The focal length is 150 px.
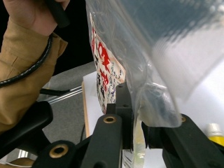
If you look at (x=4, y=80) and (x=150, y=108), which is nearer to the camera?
(x=150, y=108)

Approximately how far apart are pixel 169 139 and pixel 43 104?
0.425 meters

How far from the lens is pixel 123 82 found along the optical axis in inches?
4.46

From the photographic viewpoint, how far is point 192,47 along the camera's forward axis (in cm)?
30.2

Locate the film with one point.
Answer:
(155, 87)

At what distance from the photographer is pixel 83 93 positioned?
1.405ft

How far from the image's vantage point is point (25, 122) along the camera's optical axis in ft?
1.331

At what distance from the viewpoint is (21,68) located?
315 millimetres

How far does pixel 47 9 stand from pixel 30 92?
18.7cm

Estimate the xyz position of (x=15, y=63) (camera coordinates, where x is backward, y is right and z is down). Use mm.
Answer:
(-308, -187, -40)

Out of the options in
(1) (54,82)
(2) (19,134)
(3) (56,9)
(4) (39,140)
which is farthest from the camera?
(1) (54,82)

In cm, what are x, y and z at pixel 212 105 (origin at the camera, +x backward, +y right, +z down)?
(-27.8, 19.3, 4.1)

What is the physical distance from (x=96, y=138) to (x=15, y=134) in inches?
16.44

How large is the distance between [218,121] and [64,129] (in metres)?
1.153

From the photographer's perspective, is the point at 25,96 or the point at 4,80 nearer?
the point at 4,80

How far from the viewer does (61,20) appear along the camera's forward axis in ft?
0.926

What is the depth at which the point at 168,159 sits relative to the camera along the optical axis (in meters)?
0.070

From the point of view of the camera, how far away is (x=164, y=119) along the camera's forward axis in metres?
0.070
